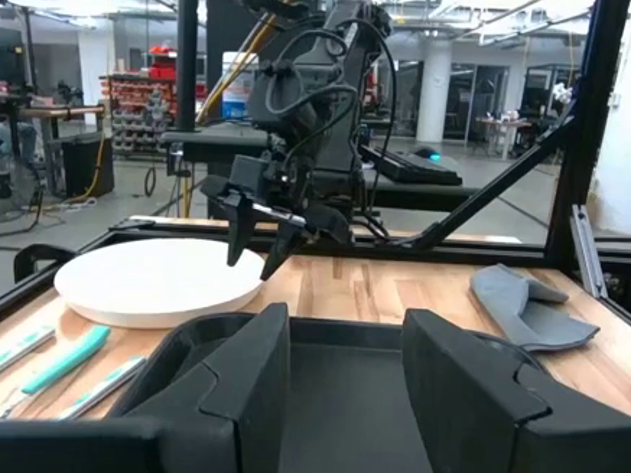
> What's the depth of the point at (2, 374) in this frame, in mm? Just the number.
418
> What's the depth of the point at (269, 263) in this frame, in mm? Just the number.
553
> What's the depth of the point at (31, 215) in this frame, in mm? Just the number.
3520
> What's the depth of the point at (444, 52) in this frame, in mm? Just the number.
4545
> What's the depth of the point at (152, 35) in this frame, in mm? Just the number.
4884
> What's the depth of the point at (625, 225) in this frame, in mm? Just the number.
3752
